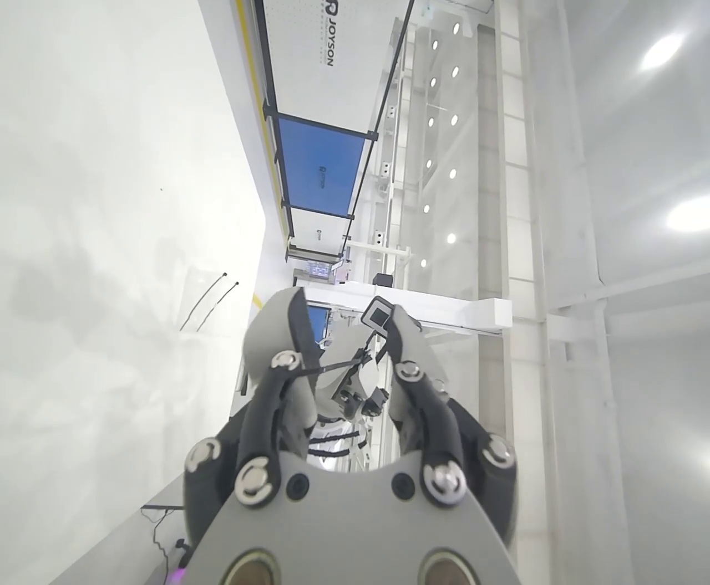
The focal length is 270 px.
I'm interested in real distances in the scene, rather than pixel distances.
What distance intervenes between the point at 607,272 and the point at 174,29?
3.254 m

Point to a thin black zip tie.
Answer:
[333,367]

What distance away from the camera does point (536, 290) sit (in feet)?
9.613

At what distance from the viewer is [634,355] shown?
2.001 metres

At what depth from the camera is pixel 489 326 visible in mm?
2918

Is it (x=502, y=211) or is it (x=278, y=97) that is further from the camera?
(x=502, y=211)

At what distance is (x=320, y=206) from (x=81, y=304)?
2.698m

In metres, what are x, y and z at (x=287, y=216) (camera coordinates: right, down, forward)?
(-0.703, -1.032, 2.942)

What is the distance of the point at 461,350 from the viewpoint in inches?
148.90

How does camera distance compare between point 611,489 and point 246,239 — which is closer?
point 246,239

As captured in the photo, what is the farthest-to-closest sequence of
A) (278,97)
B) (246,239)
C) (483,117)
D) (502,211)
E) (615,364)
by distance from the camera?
1. (483,117)
2. (502,211)
3. (615,364)
4. (278,97)
5. (246,239)

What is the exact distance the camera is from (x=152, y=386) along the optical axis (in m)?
0.323

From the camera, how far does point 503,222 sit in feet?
10.270

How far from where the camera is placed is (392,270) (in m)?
5.000

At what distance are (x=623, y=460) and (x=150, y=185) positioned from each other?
130.70 inches

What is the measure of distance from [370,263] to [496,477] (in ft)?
16.129

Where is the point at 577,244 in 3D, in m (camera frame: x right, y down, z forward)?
(2.339, -0.637, 2.541)

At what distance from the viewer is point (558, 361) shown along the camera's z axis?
2.657 metres
